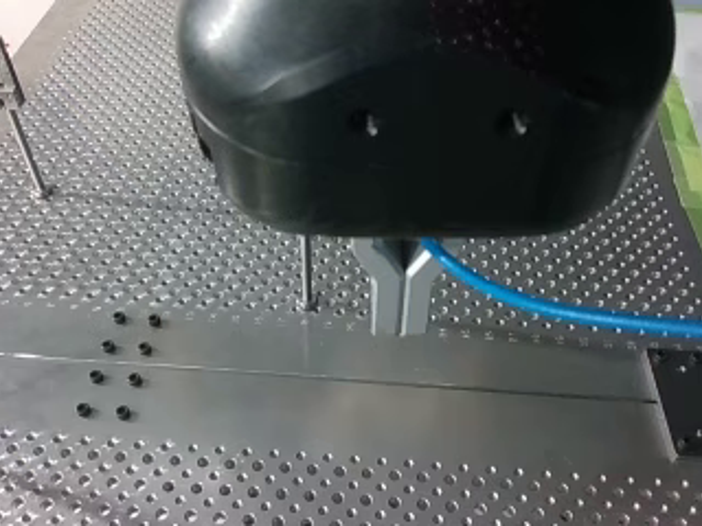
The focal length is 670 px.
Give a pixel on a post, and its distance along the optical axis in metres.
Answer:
(306, 268), 0.580 metres

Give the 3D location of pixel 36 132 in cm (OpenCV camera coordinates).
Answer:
(-35.0, -14.5, 74.8)

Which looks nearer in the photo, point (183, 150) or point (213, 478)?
point (213, 478)

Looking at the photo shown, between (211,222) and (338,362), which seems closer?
(338,362)

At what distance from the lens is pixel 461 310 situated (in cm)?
59.2

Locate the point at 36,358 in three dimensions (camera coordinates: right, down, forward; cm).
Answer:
(-25.6, 7.8, 54.1)

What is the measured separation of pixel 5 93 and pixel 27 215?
0.404 feet

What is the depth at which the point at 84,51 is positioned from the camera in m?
0.869

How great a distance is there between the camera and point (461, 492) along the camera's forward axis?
1.558 feet

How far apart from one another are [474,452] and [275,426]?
0.497ft

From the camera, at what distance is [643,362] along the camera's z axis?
1.832ft

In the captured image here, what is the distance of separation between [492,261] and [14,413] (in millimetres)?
427

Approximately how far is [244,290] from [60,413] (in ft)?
0.590

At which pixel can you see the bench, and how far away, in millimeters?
(152, 220), 658 millimeters

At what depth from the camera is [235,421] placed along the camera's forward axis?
0.507 metres

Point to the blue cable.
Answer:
[558, 314]

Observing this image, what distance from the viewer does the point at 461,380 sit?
0.540m

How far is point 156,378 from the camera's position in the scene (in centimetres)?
53.3

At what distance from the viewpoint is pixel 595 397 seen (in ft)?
1.751

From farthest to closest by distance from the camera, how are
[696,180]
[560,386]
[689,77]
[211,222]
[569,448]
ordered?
[689,77]
[696,180]
[211,222]
[560,386]
[569,448]
